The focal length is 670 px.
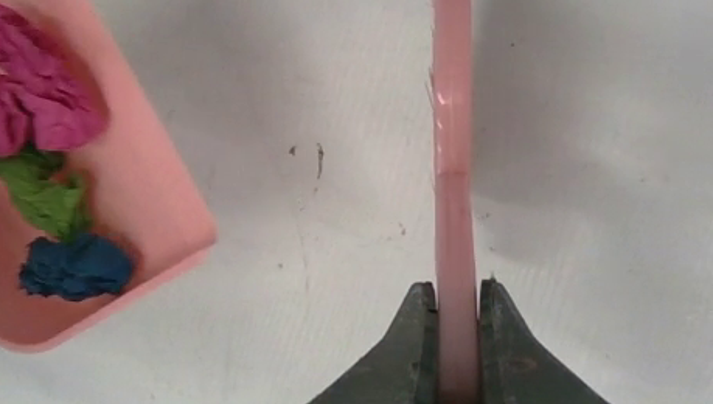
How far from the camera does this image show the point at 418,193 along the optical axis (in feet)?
1.062

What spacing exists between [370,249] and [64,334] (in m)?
0.135

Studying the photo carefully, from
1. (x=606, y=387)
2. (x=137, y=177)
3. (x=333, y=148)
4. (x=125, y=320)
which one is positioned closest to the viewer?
(x=137, y=177)

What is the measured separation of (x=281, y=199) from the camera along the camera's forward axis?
0.358m

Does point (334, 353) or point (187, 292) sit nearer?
point (334, 353)

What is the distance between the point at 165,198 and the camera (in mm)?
262

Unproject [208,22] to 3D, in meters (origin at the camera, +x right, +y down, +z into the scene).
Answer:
(-0.075, -0.094, 0.370)

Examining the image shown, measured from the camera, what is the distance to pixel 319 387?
35.5 cm

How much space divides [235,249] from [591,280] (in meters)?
0.188

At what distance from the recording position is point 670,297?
274 millimetres

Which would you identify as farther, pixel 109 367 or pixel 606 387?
pixel 109 367

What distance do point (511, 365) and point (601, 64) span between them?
0.733ft

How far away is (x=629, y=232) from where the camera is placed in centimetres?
28.0

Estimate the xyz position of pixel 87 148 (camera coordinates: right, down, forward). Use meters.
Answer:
(-0.096, -0.019, 0.264)

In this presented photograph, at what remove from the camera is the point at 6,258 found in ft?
1.000

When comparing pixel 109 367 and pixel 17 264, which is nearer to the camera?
pixel 17 264

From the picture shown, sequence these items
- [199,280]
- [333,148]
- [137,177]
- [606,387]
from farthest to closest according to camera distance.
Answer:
[199,280]
[333,148]
[606,387]
[137,177]

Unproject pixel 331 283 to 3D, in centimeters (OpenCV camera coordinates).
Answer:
(-1.1, 4.2, 34.8)

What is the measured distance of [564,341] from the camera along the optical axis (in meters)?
0.300

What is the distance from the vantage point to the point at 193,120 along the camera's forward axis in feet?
1.243

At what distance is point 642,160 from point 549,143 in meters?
0.042

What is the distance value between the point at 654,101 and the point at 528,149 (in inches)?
2.32

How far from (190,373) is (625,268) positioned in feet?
0.807
